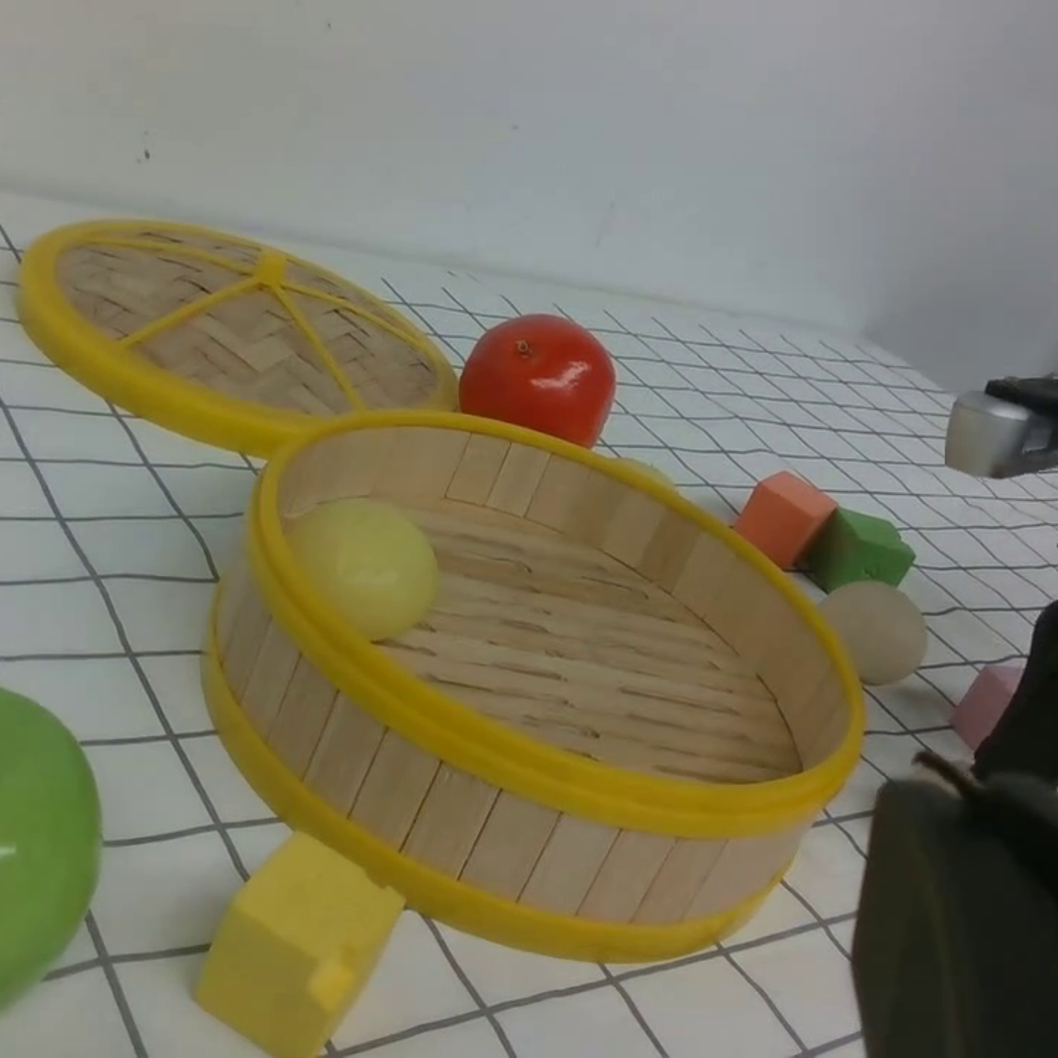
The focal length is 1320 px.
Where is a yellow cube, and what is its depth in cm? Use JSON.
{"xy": [304, 927], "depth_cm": 31.9}
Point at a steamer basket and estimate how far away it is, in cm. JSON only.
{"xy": [566, 758], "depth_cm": 35.9}
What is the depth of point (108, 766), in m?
0.387
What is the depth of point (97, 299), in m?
0.596
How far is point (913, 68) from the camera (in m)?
0.995
